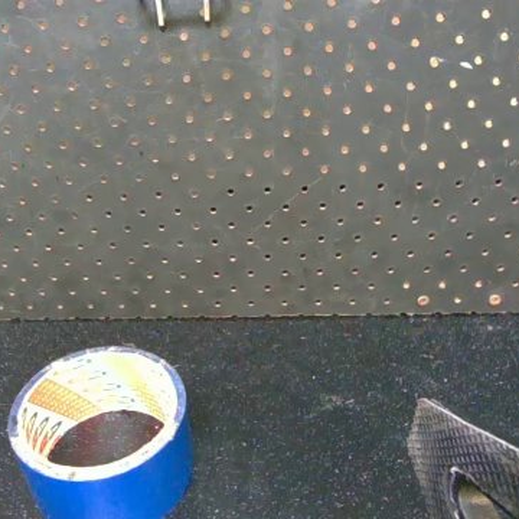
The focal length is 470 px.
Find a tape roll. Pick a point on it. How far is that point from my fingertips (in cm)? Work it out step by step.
Where the fingertips would meet: pixel (192, 409), depth ≈ 9.9 cm
Tape roll: pixel (98, 423), depth ≈ 29.5 cm
Forward = object depth − fingertip depth = 29.5 − 9.9 = 19.6 cm
Right of the fingertips ≈ -5.8 cm
Down from the fingertips ≈ 6.9 cm
Total distance = √(forward² + right² + down²) = √(19.6² + (-5.8)² + 6.9²) = 21.6 cm
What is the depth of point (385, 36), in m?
0.279
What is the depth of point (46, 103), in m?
0.316
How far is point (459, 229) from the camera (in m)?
0.327
